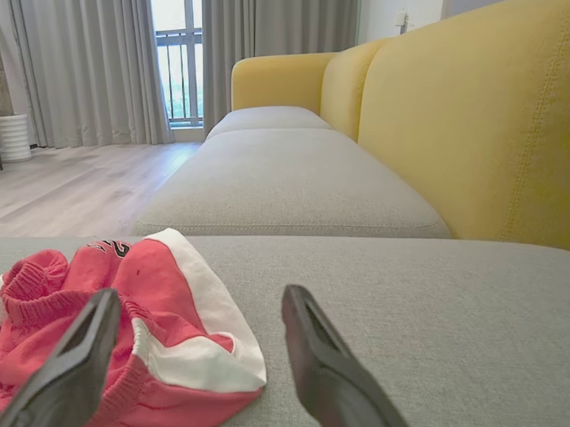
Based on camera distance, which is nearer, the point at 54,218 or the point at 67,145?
the point at 54,218

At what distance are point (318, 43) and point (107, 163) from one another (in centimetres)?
201.3

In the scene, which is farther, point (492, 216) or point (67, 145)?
point (67, 145)

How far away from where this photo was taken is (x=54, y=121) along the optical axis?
366.9 centimetres

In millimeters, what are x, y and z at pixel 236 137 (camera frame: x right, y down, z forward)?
(-173, -267, 1449)

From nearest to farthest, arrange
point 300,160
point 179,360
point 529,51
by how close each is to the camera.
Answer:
point 179,360, point 529,51, point 300,160

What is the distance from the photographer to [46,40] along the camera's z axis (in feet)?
11.413

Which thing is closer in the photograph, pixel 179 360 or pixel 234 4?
pixel 179 360

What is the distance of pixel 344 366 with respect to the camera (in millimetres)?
80

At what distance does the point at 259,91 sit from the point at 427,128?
2.075 metres

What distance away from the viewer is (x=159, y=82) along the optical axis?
12.025ft

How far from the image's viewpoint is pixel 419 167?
3.177 feet

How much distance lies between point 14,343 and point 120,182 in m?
2.306

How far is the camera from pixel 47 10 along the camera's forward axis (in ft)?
11.223

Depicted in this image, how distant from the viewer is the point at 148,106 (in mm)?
3703

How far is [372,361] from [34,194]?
2.336 m

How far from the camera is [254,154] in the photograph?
3.628ft

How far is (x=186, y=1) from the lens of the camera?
363.2 cm

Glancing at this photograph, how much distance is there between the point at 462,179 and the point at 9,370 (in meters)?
0.742

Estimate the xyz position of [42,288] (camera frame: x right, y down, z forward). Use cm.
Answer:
(-15.7, 4.7, 23.3)

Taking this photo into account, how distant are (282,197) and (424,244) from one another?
0.300 m

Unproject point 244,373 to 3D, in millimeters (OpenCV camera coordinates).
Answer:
(-22, 93, 225)

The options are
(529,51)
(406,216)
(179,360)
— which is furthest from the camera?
(406,216)
